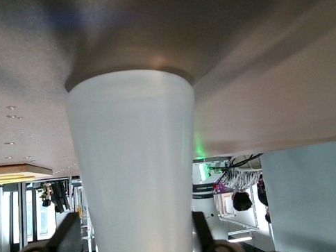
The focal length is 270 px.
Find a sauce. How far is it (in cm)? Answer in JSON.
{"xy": [135, 184], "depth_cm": 11.7}
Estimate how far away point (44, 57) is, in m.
0.101
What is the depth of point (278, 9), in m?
0.086
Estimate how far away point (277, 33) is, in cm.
10.1
